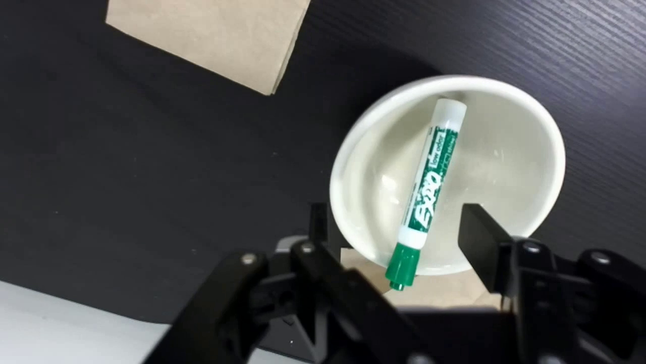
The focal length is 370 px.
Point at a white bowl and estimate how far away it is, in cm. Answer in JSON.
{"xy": [505, 173], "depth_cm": 24.2}
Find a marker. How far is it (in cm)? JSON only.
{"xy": [449, 110], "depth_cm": 21.1}
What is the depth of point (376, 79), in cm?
23.5
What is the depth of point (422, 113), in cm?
23.5
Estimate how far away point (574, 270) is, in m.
0.118
